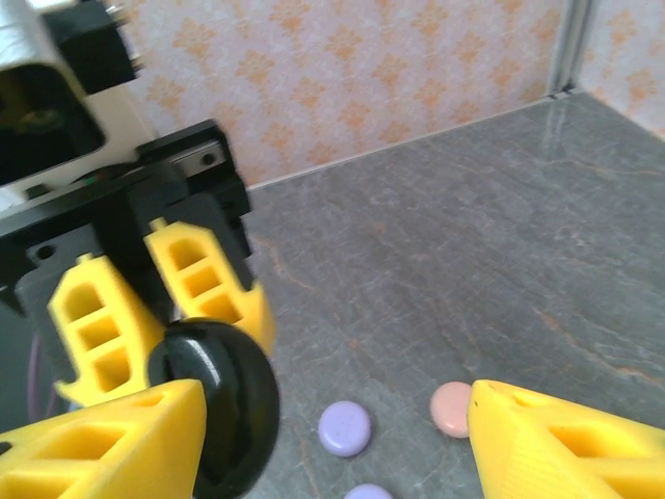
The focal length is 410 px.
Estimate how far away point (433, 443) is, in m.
0.36
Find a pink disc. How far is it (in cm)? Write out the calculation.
Position in the image: (454, 409)
Opposite edges: (448, 434), (452, 381)
Span in the image = sqrt((452 - 448)^2 + (434 - 381)^2) = 53 px
True span ≈ 4.6 cm
Depth = focal length * true span / span in the image = 410 * 4.6 / 53 = 35.6 cm
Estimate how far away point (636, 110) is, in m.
0.64
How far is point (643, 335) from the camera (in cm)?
39.7
